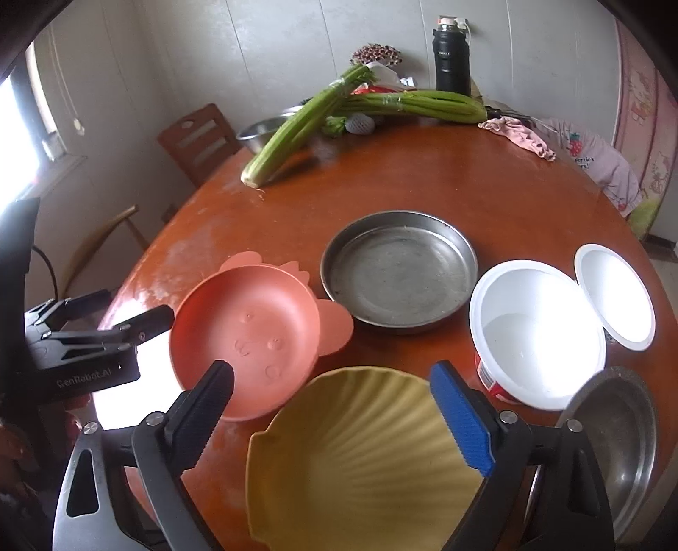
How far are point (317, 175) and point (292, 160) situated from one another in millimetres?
109

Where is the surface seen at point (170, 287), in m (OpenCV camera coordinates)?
(-0.213, -0.003, 0.294)

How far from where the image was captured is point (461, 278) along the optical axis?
213 millimetres

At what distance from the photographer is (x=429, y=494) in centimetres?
11.4

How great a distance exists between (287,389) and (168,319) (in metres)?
0.099

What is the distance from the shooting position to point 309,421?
156 mm

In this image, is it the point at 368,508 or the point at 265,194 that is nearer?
the point at 368,508

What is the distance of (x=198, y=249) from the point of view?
0.333 metres

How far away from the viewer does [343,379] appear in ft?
0.528

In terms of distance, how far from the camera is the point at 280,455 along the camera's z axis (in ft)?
0.469

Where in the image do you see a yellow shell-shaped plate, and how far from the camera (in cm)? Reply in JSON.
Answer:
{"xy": [360, 458], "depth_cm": 14.3}

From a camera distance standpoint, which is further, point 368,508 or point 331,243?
point 331,243

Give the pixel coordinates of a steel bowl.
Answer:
[623,445]

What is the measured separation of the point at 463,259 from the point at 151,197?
1.301m

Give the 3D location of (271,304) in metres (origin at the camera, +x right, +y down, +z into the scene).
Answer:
(-0.056, 0.013, 0.229)

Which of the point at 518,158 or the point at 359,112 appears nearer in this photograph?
the point at 518,158

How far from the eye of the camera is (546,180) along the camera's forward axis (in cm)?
30.1

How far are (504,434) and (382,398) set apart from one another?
0.337ft

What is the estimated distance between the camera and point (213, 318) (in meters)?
0.231

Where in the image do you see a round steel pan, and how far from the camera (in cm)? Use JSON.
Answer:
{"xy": [398, 271], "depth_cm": 23.6}
